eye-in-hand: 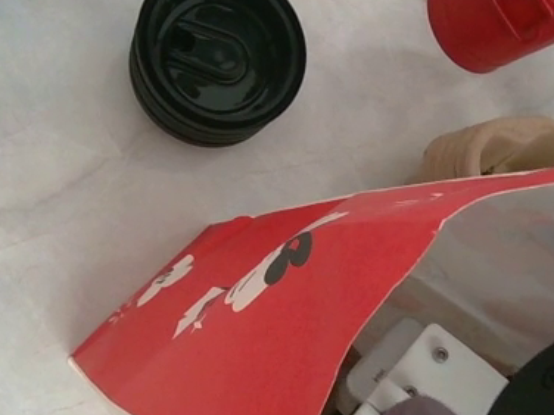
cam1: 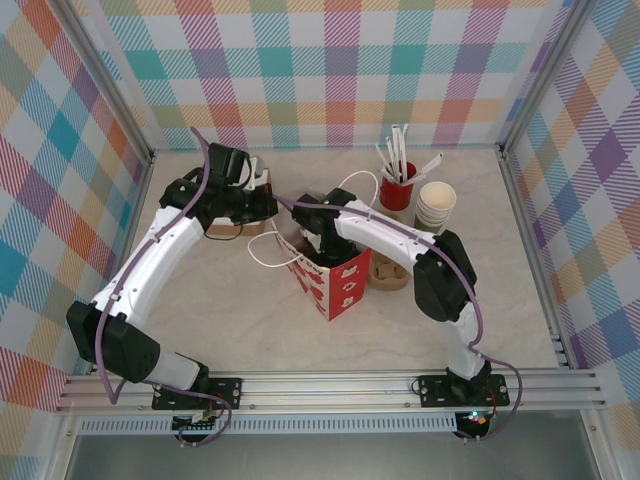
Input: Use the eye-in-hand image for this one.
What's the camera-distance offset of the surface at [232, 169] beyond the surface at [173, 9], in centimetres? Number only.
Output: 5.5
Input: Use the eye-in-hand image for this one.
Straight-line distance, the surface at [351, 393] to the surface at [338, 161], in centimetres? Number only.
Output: 22.7
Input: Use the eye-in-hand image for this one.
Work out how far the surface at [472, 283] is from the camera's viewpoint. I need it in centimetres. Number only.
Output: 18.6
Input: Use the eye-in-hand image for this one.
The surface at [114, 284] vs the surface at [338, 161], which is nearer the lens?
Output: surface at [114, 284]
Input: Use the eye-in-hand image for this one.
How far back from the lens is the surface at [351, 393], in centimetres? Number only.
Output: 18.9
